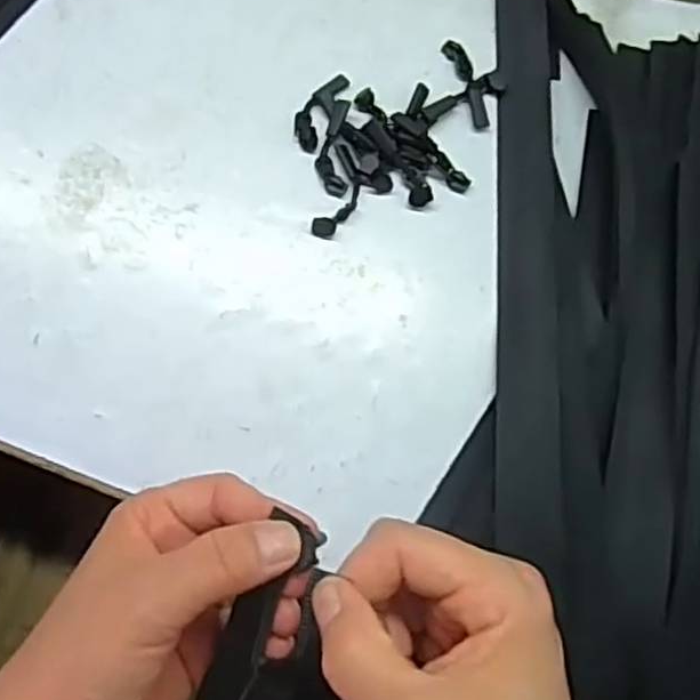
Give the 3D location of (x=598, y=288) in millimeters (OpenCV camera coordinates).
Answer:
(127, -38, 422)

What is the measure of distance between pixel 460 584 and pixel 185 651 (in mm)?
116

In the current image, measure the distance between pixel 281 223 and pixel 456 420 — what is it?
140 mm

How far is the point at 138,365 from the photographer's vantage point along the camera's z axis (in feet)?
1.303

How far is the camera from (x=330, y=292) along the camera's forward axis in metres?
0.420

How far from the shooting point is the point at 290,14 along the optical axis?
44.6 centimetres

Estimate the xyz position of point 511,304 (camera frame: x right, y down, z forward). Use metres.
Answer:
(0.083, -0.030, 0.426)

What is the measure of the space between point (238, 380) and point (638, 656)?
0.216 meters

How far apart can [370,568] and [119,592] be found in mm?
88

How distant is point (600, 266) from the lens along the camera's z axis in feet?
1.396

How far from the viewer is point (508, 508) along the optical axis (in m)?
0.400

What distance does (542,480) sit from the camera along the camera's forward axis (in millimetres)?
401

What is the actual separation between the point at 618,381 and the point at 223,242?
215 mm

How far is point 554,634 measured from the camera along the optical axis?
0.285 m

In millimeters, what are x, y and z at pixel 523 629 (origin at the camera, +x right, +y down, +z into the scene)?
(52, 85, 277)

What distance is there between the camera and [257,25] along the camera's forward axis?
442 mm

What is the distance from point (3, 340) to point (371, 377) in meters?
0.199

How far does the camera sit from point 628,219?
1.381 feet
